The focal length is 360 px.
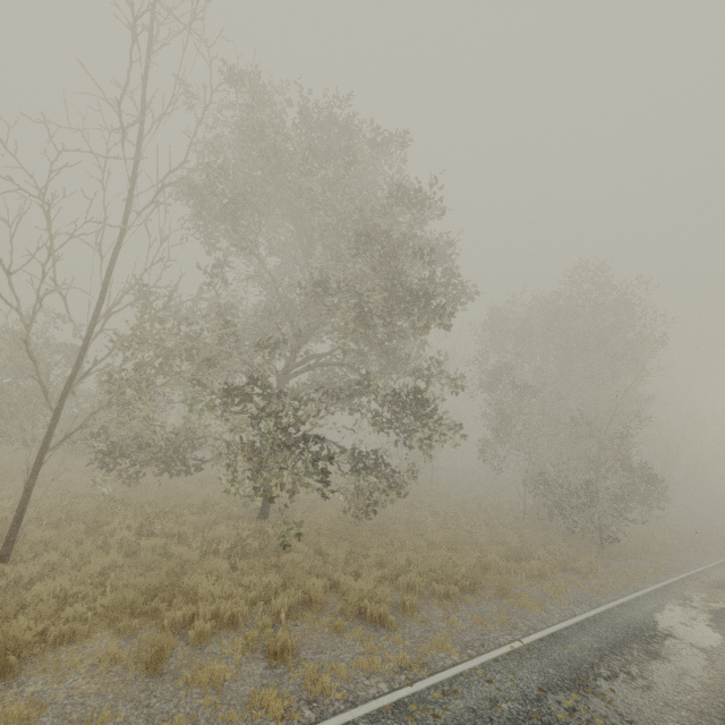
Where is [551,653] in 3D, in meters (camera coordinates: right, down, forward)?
(4.13, 6.37, 7.94)

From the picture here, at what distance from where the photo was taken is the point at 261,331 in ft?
53.1

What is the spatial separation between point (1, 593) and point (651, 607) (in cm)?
1719

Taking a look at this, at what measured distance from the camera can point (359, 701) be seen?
5820mm

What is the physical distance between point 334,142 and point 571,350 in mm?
19144

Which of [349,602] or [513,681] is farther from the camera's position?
[349,602]

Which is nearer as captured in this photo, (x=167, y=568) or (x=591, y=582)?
(x=167, y=568)

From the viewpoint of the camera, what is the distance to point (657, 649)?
28.8ft

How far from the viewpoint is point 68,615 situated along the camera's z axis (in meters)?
6.57

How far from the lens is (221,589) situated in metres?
8.49

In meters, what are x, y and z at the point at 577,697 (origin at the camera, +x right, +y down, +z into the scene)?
(3.84, 5.98, 6.48)

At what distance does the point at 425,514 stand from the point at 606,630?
10.4 m

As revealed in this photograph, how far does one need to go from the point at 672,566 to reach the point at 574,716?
17.2 meters

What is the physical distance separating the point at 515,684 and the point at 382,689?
2.52 meters

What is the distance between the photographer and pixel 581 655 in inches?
316

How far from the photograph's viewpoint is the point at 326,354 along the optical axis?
561 inches

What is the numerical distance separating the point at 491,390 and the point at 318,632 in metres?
17.2

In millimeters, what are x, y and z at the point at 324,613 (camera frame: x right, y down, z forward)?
(-884, 5846, 8445)

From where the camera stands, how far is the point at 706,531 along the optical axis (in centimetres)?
2969

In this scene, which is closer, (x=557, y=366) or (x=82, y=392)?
(x=82, y=392)

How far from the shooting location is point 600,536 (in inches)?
749

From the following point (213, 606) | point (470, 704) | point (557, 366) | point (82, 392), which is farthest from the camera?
point (557, 366)

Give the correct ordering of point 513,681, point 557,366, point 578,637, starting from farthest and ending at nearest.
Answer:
1. point 557,366
2. point 578,637
3. point 513,681
